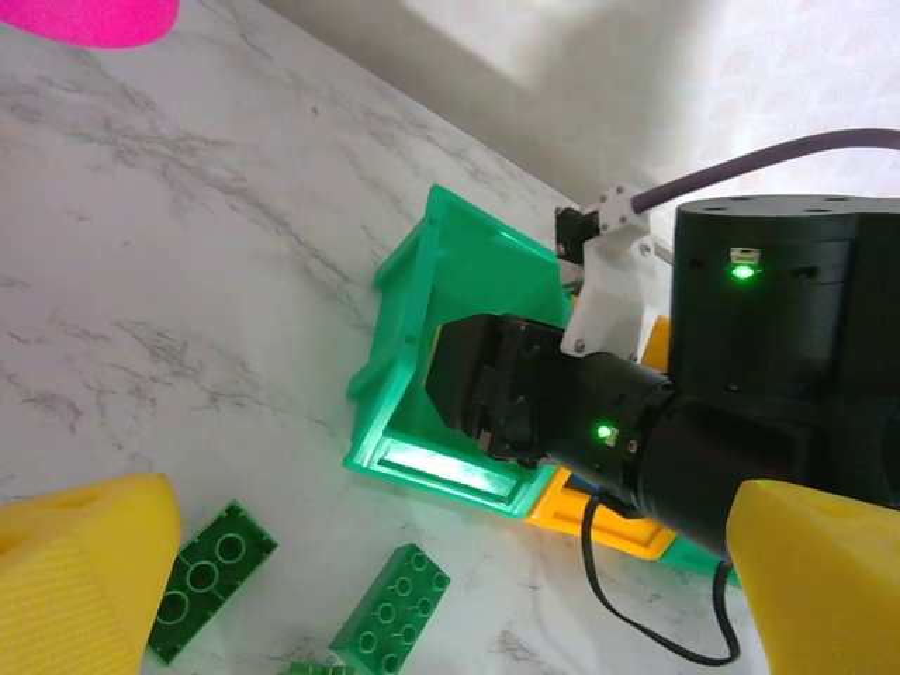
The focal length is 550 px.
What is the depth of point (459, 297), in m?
0.43
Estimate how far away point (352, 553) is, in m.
0.30
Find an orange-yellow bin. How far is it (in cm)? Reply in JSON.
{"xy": [641, 537], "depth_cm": 37.3}
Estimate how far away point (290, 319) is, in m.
0.35
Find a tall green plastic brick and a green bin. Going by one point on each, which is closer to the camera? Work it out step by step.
Tall green plastic brick: at (383, 629), depth ≈ 27.3 cm
Green bin: at (460, 266), depth ≈ 40.8 cm
Depths: 27.3 < 40.8
Closer to the camera: tall green plastic brick
